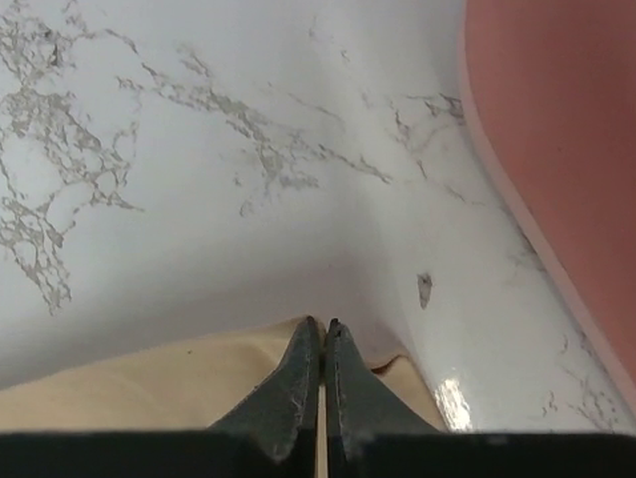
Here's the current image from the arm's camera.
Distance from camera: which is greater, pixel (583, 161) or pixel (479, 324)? pixel (479, 324)
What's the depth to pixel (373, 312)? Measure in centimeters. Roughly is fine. 20
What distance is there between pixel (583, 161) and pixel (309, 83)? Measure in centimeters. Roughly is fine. 11
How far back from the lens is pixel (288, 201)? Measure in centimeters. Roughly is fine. 21
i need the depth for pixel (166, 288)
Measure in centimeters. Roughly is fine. 21
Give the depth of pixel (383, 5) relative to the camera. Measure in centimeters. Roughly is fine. 21
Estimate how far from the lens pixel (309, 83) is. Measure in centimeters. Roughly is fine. 21
